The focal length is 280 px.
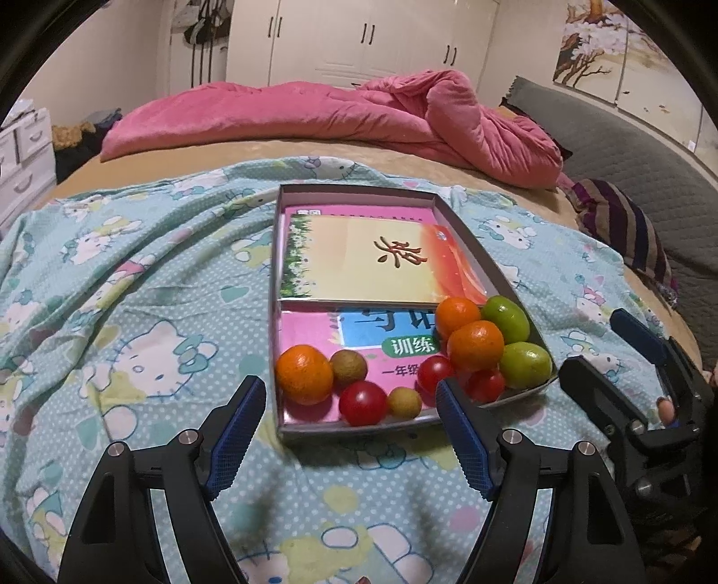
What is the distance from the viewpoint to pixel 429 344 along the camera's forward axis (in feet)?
0.74

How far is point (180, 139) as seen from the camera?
49.8 cm

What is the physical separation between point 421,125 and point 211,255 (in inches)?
25.75

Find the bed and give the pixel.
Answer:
(404,152)

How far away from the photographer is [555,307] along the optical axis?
0.913ft

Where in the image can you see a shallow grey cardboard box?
(275, 314)

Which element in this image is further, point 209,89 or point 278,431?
point 209,89

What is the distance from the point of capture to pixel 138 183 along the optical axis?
0.37m

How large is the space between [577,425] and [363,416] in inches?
8.23

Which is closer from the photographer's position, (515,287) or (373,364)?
(373,364)

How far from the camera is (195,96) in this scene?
567mm

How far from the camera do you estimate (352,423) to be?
6.08 inches

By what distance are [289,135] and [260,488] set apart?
27.81 inches

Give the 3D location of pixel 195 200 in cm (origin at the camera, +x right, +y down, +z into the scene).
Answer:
(-20.0, -13.6, 29.1)

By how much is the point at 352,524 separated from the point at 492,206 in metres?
0.54

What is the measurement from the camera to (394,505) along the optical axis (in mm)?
138

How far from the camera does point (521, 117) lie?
2.655ft

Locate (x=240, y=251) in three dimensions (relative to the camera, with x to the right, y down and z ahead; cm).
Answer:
(-11.9, -5.9, 27.0)

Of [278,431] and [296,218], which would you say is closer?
[278,431]
